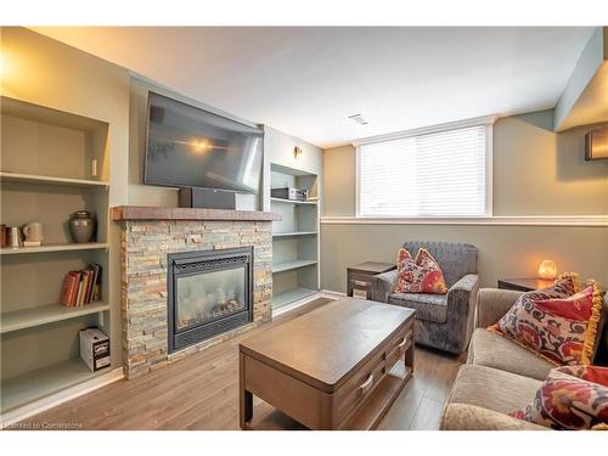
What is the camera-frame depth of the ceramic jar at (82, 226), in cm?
187.4
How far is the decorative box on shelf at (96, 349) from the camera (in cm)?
186.0
